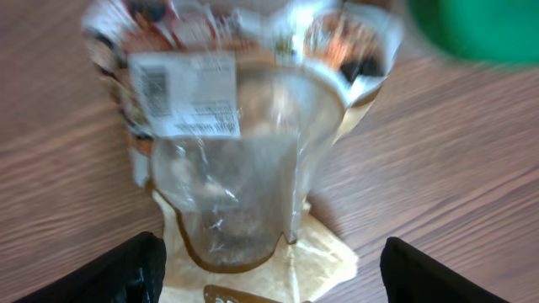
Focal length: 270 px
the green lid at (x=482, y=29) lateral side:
right
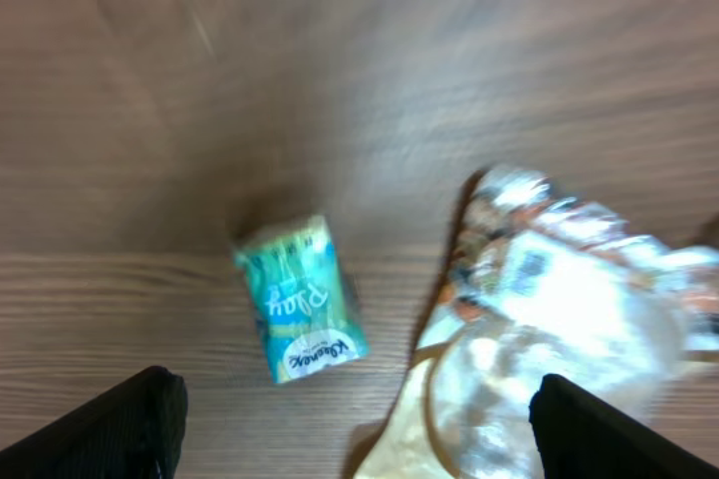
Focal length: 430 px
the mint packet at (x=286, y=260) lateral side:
left
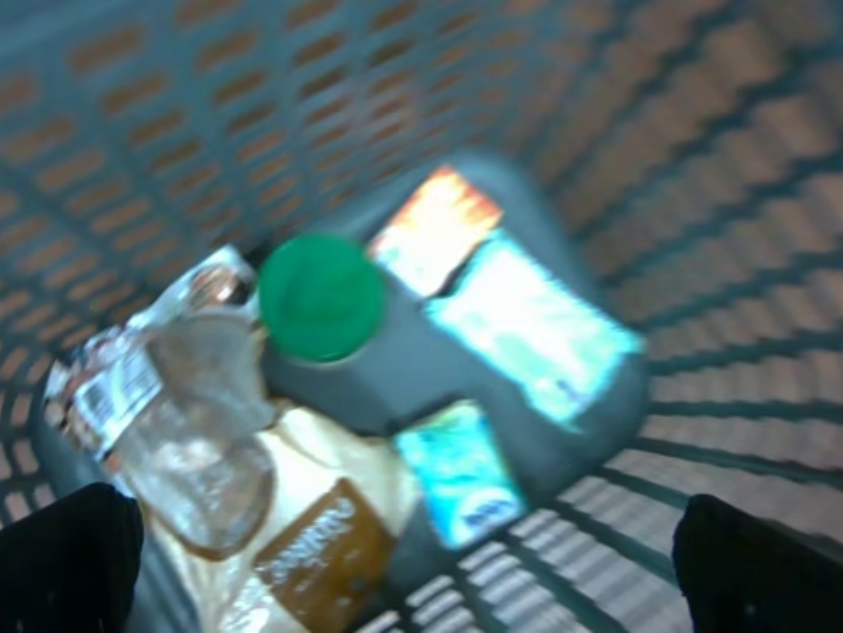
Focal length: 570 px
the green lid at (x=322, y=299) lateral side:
left
